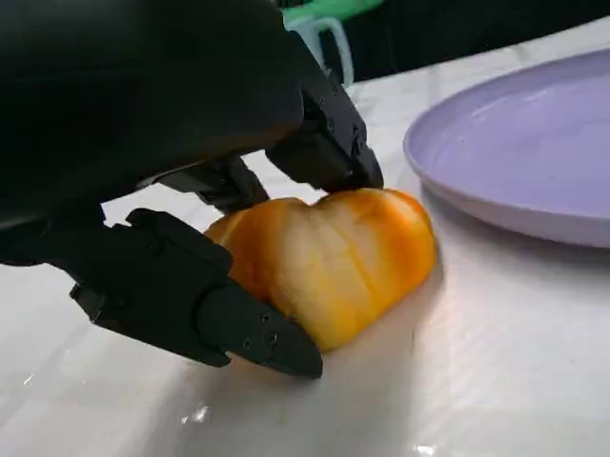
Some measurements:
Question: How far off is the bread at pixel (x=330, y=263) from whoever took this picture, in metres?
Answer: About 0.124 metres

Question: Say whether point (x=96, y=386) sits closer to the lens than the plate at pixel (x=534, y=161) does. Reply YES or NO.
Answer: YES

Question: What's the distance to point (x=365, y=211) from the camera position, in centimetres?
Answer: About 13.4 centimetres

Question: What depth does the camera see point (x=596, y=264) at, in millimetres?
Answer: About 134 millimetres

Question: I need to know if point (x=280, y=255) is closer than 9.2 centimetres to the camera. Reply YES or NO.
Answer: NO

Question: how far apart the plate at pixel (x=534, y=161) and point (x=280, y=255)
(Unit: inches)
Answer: About 6.2 inches

